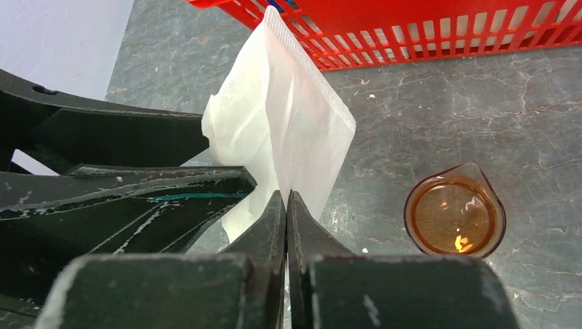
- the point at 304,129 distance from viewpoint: 14.5 centimetres
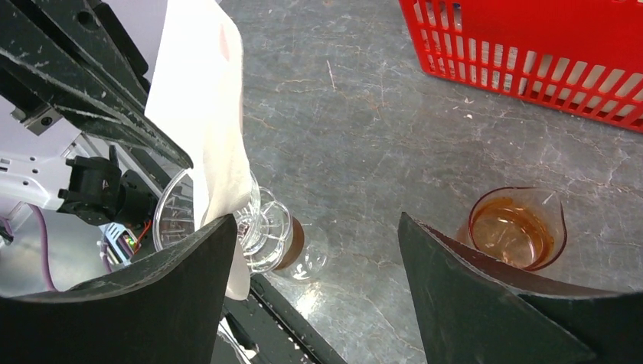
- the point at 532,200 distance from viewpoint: 28.1 centimetres
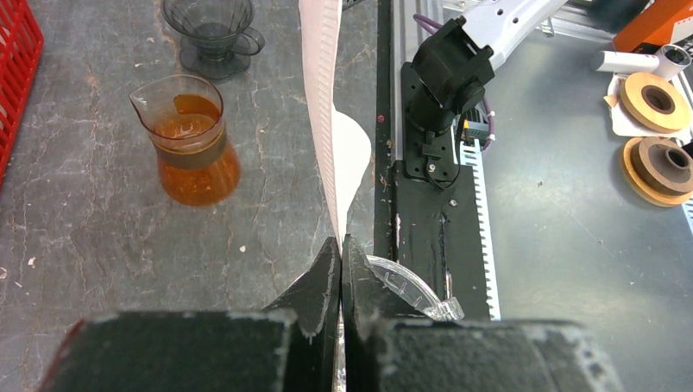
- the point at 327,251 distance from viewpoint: 12.1 centimetres
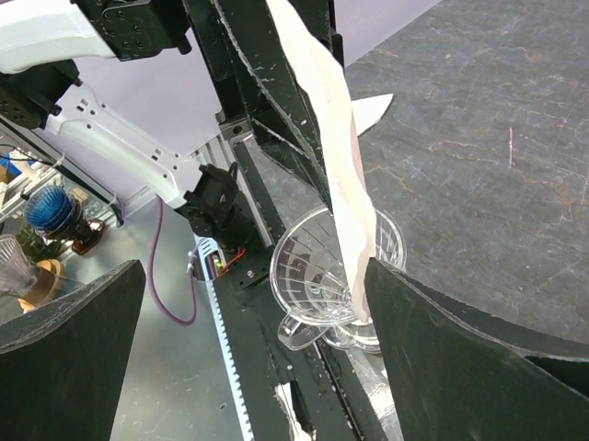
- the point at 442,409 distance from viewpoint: 9.2 centimetres
